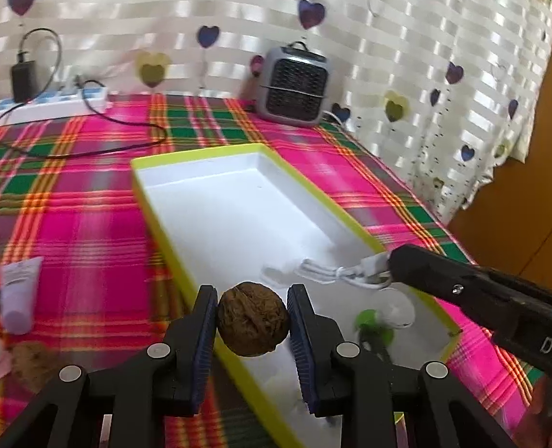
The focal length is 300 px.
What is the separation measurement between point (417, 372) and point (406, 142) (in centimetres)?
71.4

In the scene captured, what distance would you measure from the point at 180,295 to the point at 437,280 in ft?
0.52

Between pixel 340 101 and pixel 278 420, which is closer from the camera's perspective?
pixel 278 420

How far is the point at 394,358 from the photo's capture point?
7.53 inches

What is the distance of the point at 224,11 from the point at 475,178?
81.7 cm

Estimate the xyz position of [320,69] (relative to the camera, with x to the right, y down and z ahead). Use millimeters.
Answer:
(76, -251, 437)

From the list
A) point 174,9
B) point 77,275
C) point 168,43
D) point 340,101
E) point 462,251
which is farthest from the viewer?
point 340,101

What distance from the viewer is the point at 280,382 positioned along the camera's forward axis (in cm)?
16.3

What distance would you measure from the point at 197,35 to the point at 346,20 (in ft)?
0.94

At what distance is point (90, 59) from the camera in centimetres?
38.7

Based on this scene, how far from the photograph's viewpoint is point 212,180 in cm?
30.5

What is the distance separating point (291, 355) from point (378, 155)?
635 mm

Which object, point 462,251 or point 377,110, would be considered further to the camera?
point 377,110

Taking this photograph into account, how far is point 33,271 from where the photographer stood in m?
0.16

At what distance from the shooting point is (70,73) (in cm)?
38.3

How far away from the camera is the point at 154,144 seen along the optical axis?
0.34 meters

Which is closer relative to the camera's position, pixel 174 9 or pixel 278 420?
pixel 278 420

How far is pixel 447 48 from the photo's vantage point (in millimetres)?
510

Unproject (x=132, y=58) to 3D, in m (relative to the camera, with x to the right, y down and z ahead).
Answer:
(-0.247, -0.294, 0.422)

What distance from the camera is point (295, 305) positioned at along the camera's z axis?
0.10 meters

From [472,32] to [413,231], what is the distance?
672 millimetres

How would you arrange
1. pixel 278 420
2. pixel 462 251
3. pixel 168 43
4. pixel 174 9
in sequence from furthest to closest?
pixel 168 43
pixel 174 9
pixel 462 251
pixel 278 420

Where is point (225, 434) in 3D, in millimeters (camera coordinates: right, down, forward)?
(-25, 115, 131)
